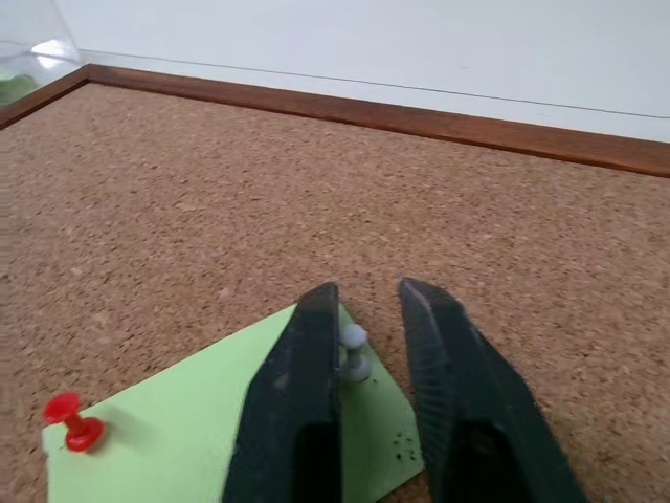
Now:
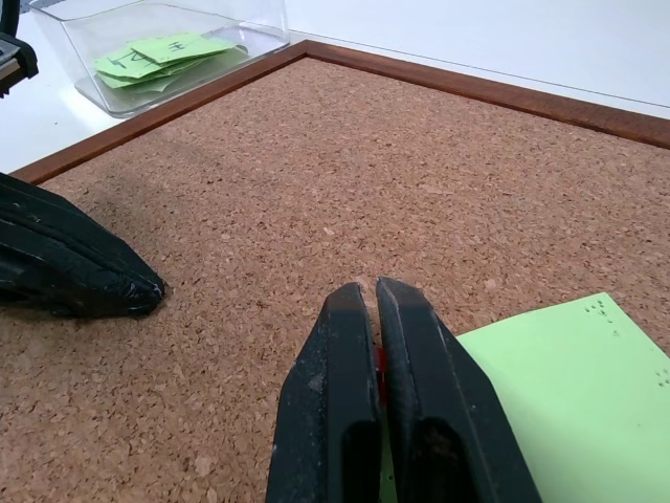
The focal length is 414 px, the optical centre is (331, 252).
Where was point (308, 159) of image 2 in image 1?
[69, 197]
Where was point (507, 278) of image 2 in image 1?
[240, 283]
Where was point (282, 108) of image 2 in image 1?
[52, 143]
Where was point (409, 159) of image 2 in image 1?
[172, 179]
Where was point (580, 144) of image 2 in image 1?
[330, 138]
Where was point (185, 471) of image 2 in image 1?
out of view
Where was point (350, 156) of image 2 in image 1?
[113, 186]
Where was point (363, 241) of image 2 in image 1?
[110, 274]
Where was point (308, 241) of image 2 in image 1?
[53, 286]
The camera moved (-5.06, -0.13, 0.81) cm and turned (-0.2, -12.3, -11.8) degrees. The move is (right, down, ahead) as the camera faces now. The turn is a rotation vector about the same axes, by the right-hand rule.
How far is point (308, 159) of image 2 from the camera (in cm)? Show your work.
Match in image 1: (69, 197)
Lens distortion: small
Without the rotation = (69, 197) rotated by (0.2, 12.3, 11.8) degrees = (194, 162)
Disparity in x = 194 - 308 = -114 px
Pixels from centre = 194 - 331 = -137 px
Depth = (focal length * move right - pixels from centre * move ahead) / disparity = (414 * (-5.06) - (-137) * 0.81) / (-114) = (-2094.84 - (-110.97)) / (-114) = -1983.87 / (-114) = 17.4 cm
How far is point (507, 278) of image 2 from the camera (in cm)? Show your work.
Match in image 1: (240, 283)
Lens distortion: small
Without the rotation = (240, 283) rotated by (0.2, 12.3, 11.8) degrees = (326, 271)
Disparity in x = 326 - 507 = -181 px
Pixels from centre = 326 - 331 = -5 px
Depth = (focal length * move right - pixels from centre * move ahead) / disparity = (414 * (-5.06) - (-5) * 0.81) / (-181) = (-2094.84 - (-4.05)) / (-181) = -2090.79 / (-181) = 11.6 cm
